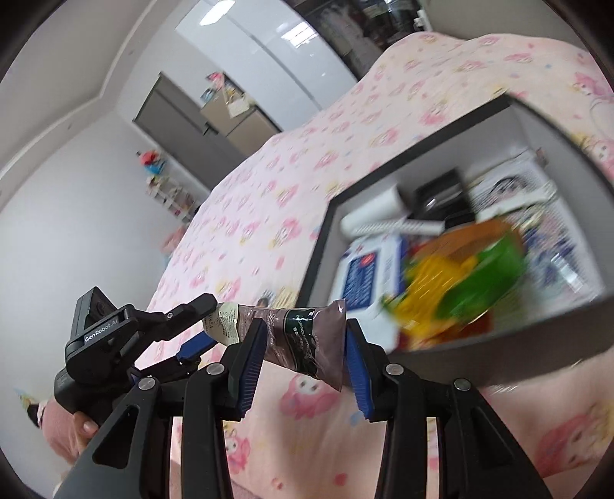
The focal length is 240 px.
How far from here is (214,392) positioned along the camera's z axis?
0.067m

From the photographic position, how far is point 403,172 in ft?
0.806

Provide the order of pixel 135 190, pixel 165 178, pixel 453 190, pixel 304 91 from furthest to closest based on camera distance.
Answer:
pixel 165 178, pixel 135 190, pixel 304 91, pixel 453 190

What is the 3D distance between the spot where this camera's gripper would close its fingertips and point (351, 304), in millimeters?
107

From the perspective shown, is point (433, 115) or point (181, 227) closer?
point (433, 115)

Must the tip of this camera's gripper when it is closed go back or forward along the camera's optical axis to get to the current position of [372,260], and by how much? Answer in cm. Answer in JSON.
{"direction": "forward", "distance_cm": 11.2}

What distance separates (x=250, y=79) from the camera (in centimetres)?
142.5

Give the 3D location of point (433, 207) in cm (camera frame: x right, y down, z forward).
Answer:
(14.3, -6.1, 22.9)

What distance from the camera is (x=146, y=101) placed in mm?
1882

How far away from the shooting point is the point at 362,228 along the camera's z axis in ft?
0.919

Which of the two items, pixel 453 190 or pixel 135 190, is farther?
pixel 135 190

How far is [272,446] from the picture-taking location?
0.238 m

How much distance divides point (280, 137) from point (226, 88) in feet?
3.777

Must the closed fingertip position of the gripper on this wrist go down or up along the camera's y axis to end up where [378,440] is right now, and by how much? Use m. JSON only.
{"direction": "down", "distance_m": 0.144}

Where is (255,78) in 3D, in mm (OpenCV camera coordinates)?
(-383, -1445, 1421)

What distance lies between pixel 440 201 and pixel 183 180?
3.069 m

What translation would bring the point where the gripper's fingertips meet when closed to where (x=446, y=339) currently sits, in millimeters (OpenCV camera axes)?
(93, 14, 0)

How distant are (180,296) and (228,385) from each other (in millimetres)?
790

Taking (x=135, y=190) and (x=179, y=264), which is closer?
(x=179, y=264)

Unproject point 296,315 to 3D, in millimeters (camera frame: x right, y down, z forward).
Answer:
(-4, 27, 118)

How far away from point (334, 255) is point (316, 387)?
0.533ft

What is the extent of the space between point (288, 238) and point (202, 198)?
8.897 ft

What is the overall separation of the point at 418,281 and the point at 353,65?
75.23 inches

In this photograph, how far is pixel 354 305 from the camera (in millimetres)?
224

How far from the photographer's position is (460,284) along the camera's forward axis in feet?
0.402

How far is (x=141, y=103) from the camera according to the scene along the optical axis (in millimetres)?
1890

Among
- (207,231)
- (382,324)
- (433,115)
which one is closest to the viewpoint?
(382,324)
